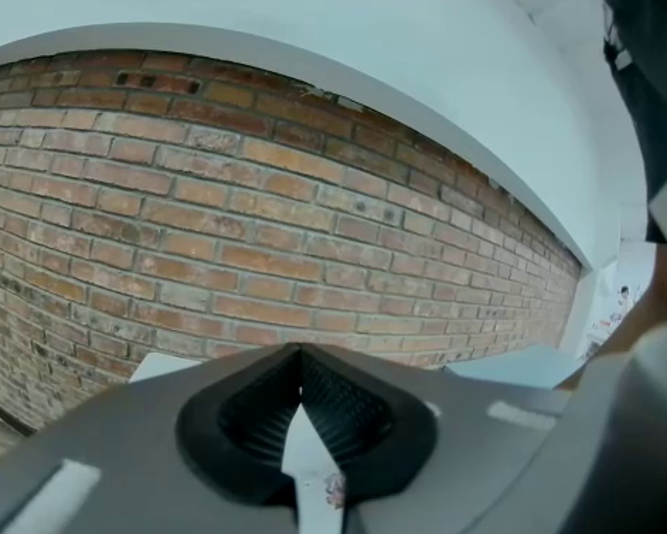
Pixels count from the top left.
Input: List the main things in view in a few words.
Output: Gripper, pale held object, grey surface, brick wall, part of a person
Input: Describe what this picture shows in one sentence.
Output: A gripper with ribbed fingers holds a pale object with a small printed pattern above a grey surface, with a brick wall behind it and part of a person at the right edge.
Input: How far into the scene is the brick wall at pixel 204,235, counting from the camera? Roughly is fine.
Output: That's 38 centimetres.
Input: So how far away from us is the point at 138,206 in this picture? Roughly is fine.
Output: The depth is 31 centimetres.
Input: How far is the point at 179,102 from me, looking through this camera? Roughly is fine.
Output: Approximately 30 centimetres.
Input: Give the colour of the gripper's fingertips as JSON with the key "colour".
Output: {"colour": "black"}
